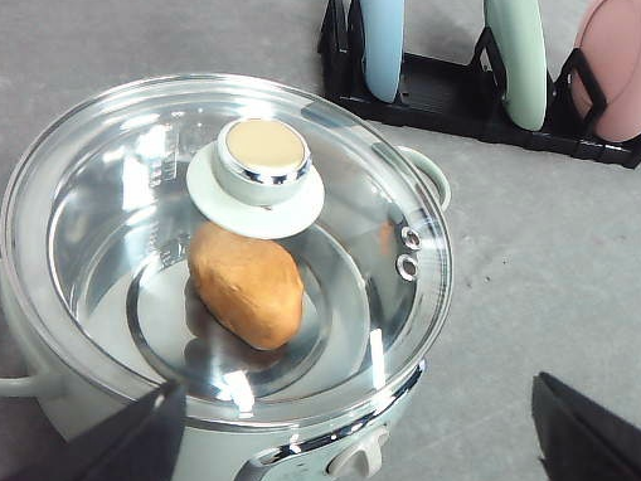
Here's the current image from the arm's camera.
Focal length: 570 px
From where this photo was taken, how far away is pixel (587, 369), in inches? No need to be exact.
19
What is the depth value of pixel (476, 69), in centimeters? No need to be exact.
70
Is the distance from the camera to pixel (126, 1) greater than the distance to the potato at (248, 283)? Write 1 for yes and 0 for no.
1
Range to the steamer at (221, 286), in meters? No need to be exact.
0.35
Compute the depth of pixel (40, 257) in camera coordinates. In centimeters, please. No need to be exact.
29
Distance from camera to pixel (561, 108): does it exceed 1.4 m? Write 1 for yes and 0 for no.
0
